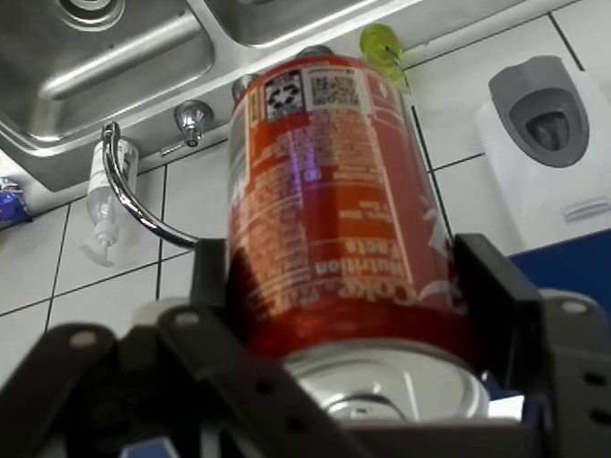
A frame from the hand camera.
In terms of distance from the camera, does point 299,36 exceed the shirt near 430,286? No shirt in view
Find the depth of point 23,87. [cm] 104.0 centimetres
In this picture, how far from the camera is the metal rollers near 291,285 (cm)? No metal rollers in view
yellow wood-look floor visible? No
